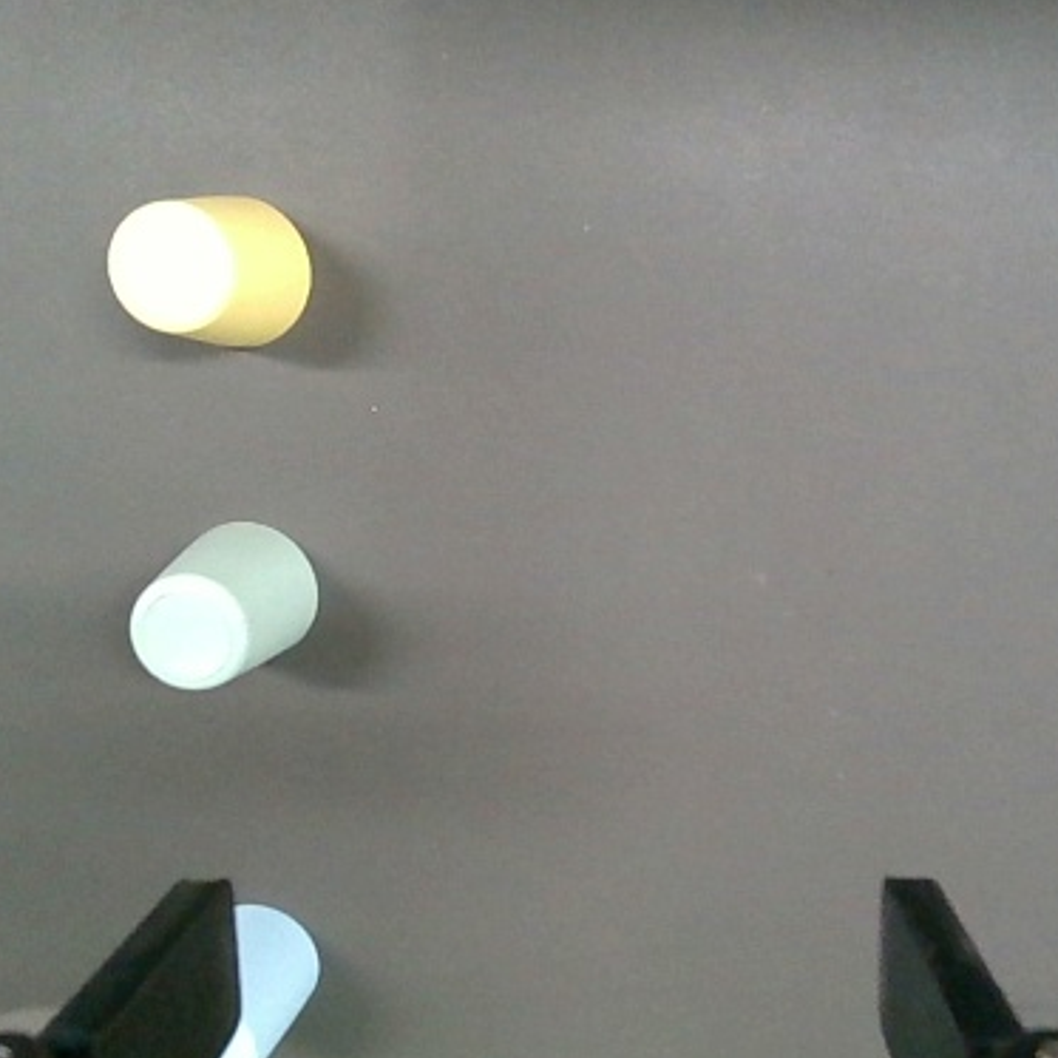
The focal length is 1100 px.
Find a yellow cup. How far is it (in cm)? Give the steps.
Pixel: (214, 270)
Edges: (209, 197), (209, 341)
Span in pixels = 341 - 197 = 144 px
Actual span: about 6.4 cm
Depth = focal length * actual span / span in pixels = 1100 * 6.4 / 144 = 48.9 cm
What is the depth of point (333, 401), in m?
0.57
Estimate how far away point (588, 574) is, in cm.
59.1
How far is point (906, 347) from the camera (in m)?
0.57
